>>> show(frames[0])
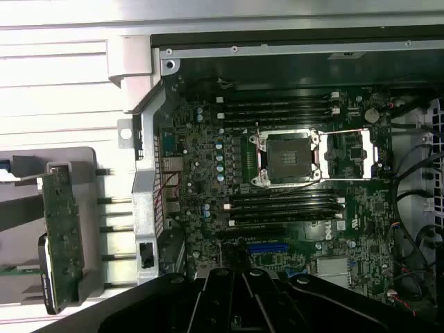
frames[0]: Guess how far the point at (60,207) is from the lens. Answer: ~0.31 metres
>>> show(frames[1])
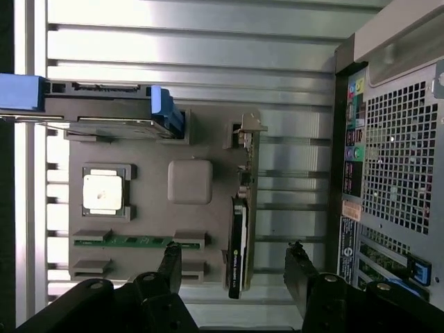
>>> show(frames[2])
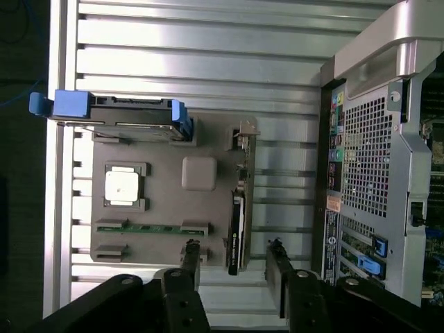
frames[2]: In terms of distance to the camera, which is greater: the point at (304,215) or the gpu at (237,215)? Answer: the point at (304,215)
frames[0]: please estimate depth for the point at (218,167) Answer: ~0.35 metres
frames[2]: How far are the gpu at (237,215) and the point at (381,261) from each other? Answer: ~0.14 metres
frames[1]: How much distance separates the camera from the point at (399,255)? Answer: ~0.22 metres
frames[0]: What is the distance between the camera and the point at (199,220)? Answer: ~0.36 metres
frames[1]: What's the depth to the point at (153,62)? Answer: ~0.32 metres
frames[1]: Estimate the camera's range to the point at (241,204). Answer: ~0.25 metres
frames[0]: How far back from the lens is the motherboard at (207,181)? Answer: ~0.36 metres
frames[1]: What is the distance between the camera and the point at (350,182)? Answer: ~0.30 metres
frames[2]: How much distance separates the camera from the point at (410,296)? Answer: ~0.22 metres
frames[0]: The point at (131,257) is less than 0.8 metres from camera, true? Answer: yes
